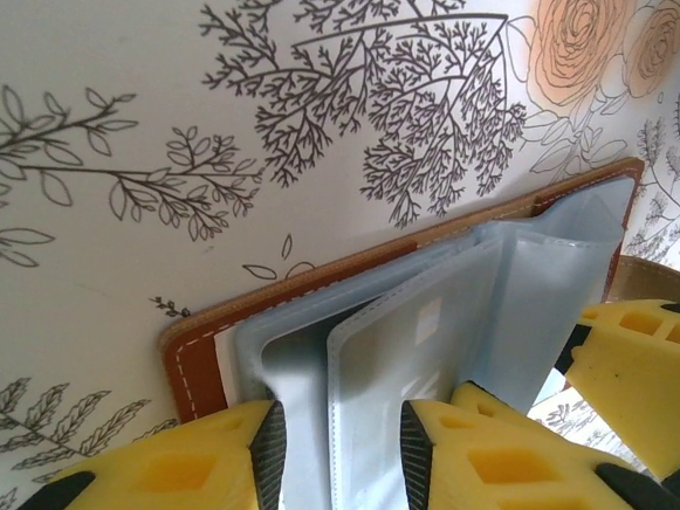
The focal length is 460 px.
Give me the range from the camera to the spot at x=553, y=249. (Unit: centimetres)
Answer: I'd estimate 11.2 centimetres.
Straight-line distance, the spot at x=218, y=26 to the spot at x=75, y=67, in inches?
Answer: Around 0.8 inches.
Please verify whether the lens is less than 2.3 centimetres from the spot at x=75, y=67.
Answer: No
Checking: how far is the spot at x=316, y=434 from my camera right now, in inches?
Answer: Maybe 4.2 inches.
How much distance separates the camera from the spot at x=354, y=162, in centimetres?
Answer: About 8.7 centimetres from the camera.
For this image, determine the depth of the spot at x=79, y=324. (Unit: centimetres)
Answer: The depth is 7.0 centimetres.
